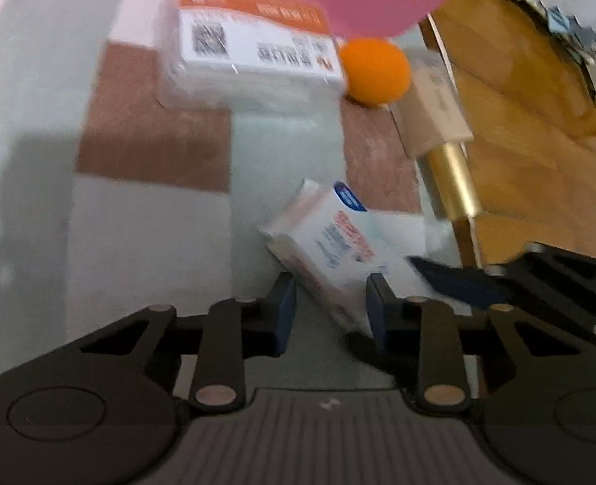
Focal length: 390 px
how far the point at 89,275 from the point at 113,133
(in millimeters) 59 millimeters
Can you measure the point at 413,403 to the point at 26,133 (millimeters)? 162 millimeters
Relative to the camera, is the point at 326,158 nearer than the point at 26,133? Nope
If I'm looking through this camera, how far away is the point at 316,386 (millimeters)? 169 millimeters
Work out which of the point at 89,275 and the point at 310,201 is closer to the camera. The point at 89,275
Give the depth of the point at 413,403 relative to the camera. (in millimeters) 64 millimeters
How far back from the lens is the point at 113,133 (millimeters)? 146 millimeters
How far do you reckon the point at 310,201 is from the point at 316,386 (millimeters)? 84 millimeters
